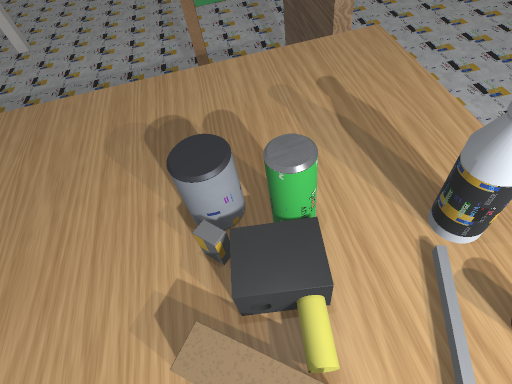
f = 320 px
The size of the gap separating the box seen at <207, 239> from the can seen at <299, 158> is 5.9 cm.
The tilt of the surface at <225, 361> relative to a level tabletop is 0 deg.
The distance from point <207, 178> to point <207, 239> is 6.9 cm.
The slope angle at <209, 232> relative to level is 0 deg.
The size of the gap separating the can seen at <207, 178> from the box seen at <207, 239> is 1.1 cm.
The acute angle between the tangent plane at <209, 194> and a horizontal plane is 90 deg.
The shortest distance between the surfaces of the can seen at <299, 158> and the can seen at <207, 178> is 4.2 cm.
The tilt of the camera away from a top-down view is 38 deg.
